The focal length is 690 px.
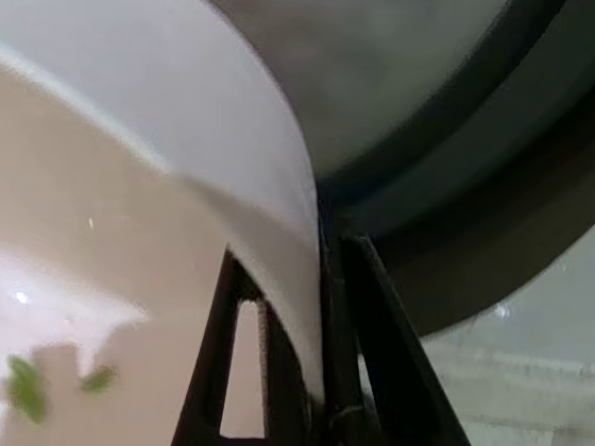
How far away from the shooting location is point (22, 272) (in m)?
0.176

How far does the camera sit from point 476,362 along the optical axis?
0.348 meters

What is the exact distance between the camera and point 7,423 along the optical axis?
168 mm

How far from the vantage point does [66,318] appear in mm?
178

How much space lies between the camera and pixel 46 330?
177 millimetres
